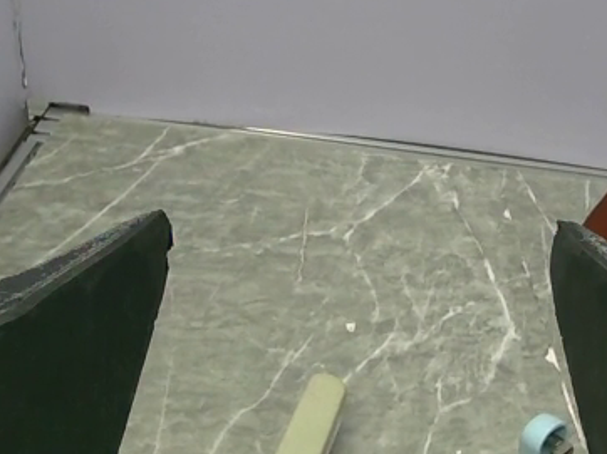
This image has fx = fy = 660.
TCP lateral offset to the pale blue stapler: Right by 9.7 cm
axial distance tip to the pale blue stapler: 2.6 cm
